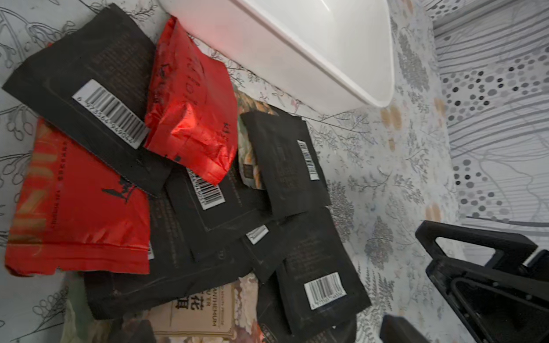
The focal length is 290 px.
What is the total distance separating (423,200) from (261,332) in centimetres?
40.1

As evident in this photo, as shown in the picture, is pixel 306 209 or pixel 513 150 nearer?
pixel 306 209

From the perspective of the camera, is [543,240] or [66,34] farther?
[543,240]

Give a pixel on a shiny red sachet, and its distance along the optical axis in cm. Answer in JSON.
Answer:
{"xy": [191, 112], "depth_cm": 15.7}

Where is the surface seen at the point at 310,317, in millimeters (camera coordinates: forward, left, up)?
(202, -24, -91)

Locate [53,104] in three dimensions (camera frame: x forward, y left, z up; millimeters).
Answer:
(128, 100, 29)

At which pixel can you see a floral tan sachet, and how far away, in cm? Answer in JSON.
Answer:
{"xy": [200, 336], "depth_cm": 14.9}

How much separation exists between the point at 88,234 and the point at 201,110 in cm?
7.9

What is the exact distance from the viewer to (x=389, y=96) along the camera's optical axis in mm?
287

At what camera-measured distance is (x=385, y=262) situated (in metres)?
0.368

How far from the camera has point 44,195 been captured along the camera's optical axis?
0.387ft

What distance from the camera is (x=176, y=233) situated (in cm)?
16.2

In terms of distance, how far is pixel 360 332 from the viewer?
30.6 centimetres

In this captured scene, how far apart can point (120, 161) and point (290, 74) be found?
0.147m

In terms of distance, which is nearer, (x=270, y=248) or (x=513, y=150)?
(x=270, y=248)

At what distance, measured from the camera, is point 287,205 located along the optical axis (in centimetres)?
22.4

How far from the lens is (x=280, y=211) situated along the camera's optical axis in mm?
217

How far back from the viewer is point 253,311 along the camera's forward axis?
6.97 inches

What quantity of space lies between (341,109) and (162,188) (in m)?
0.191
